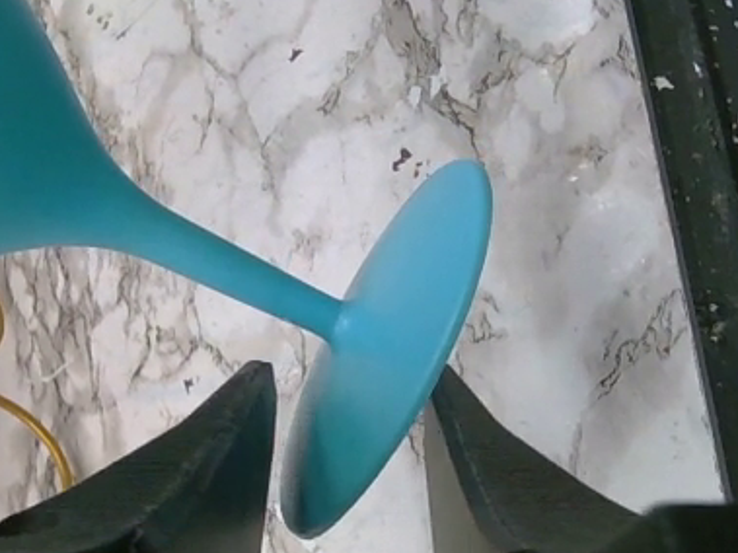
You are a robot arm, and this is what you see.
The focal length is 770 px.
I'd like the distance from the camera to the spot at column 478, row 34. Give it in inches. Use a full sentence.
The spot at column 478, row 34 appears at a camera distance of 11.5 inches.
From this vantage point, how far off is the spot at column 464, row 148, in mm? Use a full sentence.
The range from the camera to the spot at column 464, row 148 is 287 millimetres.
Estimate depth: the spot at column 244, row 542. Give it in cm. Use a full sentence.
In camera coordinates, the spot at column 244, row 542 has a depth of 11.5 centimetres.
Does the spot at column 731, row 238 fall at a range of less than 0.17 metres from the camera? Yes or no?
no
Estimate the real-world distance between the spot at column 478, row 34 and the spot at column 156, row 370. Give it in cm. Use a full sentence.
The real-world distance between the spot at column 478, row 34 and the spot at column 156, row 370 is approximately 20.4 centimetres.
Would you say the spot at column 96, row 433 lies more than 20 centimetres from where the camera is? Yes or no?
yes
